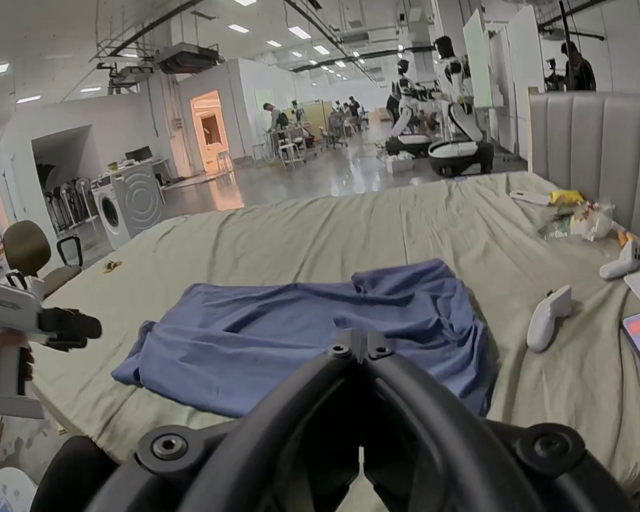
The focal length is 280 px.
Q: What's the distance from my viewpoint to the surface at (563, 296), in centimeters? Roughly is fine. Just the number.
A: 31
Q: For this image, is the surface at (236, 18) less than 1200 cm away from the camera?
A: Yes.
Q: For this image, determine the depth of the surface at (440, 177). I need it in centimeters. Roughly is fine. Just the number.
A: 270
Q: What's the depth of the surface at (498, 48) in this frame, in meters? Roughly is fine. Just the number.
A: 2.43
